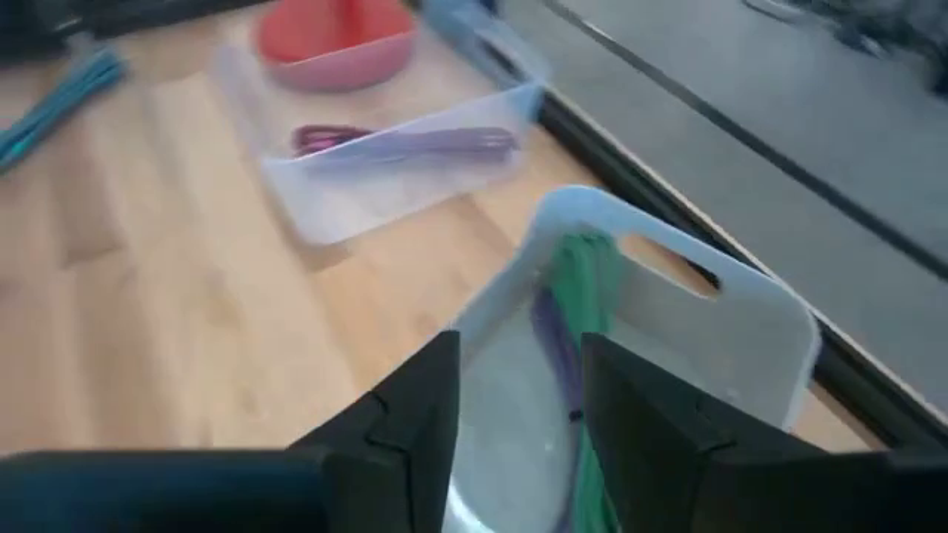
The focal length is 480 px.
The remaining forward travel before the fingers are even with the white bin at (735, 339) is 12.9 centimeters.
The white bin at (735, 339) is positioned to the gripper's right.
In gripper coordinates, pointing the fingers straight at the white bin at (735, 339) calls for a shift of 12.8 centimeters right and 6.9 centimeters down.
